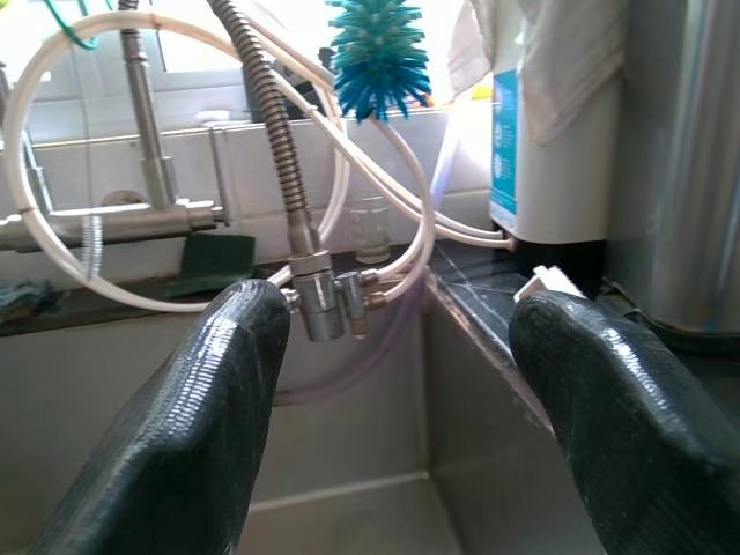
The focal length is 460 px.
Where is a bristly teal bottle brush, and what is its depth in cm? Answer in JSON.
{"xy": [378, 58], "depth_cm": 25.1}
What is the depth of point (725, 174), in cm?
21.2
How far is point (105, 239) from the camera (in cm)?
35.4
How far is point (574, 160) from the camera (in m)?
0.302
